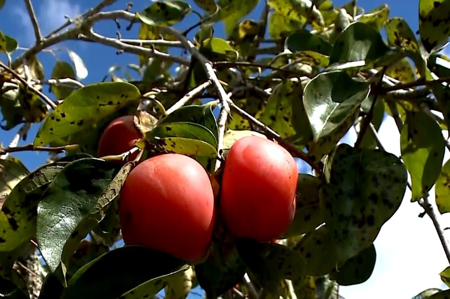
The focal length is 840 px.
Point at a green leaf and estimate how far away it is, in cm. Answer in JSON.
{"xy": [360, 196], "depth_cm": 64.0}
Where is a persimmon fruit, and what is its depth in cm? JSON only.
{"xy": [168, 206], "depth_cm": 56.0}
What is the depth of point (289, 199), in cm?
59.9
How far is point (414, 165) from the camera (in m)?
0.756
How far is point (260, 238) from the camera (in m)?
0.594
